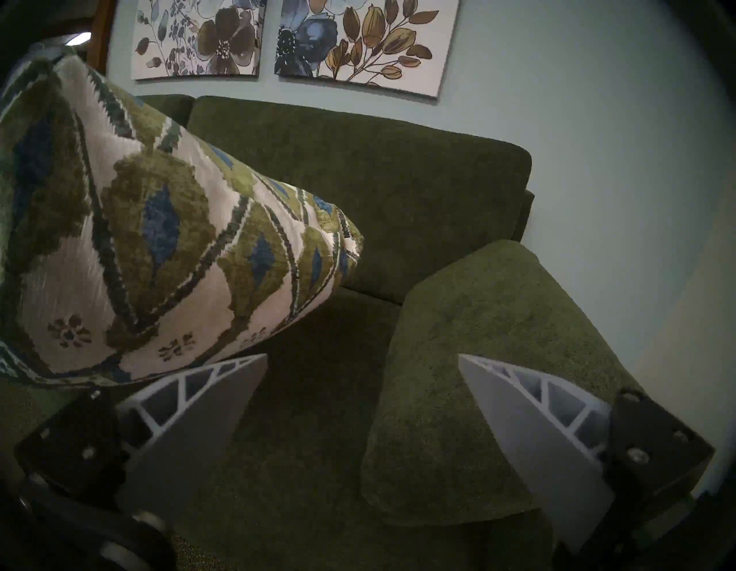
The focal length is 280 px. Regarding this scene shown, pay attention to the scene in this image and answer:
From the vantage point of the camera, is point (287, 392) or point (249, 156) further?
point (249, 156)

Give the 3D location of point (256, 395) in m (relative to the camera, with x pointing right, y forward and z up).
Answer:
(-0.159, 0.403, -0.167)

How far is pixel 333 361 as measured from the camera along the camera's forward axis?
1.605ft

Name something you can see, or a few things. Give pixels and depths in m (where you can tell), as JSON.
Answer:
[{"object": "padded armrest", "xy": [475, 314], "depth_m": 0.356}, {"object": "pillow", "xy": [139, 238]}]

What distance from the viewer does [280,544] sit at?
255 millimetres

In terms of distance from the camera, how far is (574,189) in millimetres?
876

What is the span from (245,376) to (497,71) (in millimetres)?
1101

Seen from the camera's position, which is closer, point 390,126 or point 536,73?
point 390,126

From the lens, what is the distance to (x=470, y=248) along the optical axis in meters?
0.636

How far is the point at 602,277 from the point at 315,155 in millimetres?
1128

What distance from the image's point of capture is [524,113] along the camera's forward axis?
2.697ft

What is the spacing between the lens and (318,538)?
265mm

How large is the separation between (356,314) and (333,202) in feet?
0.930

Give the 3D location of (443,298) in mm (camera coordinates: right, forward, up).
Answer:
(131, 455, -24)

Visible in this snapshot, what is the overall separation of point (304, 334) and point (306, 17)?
1072mm

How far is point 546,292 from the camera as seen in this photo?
34.1cm

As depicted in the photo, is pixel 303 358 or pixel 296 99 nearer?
pixel 303 358

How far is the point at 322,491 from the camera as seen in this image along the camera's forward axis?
0.306m
